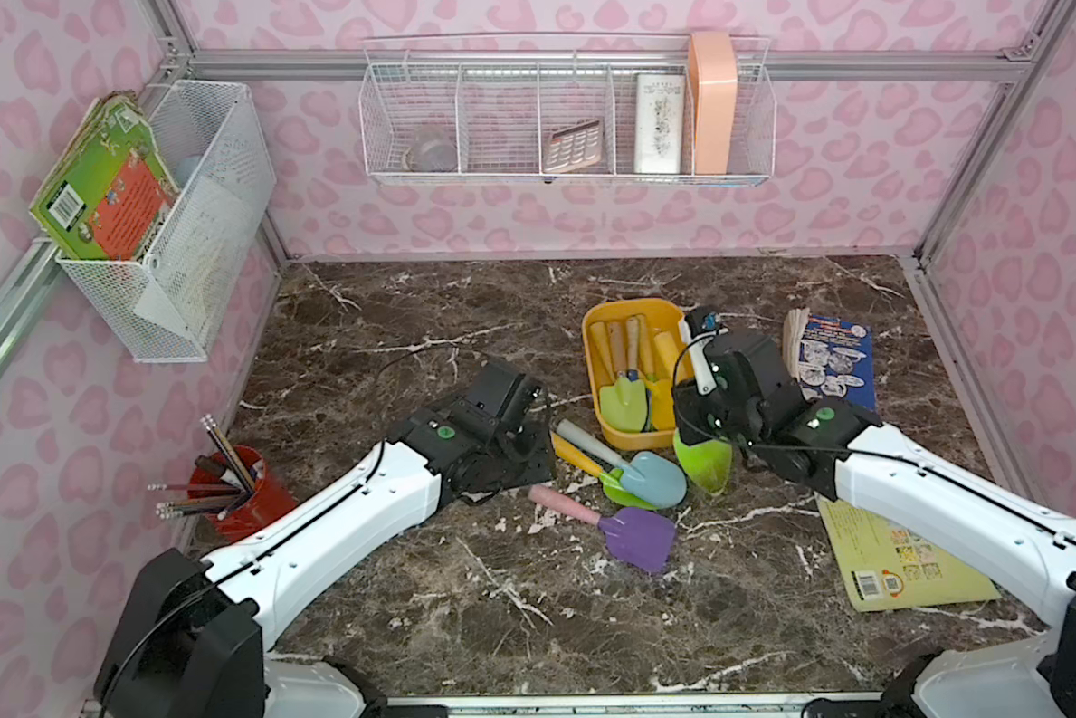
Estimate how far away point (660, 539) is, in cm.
88.7
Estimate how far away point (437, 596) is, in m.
0.85
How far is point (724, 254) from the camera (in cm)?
124.9
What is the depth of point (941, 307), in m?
1.21
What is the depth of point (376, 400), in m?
1.04
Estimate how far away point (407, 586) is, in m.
0.86
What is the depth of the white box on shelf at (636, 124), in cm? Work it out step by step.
Edges: (635, 174), (636, 73)
Real size ≈ 13.8 cm
Apparent size = √((636 − 635)² + (174 − 73)²) = 101 px
Focal length ≈ 680 px
Depth = focal length × real size ÷ apparent size = 680 × 13.8 ÷ 101 = 92.9 cm
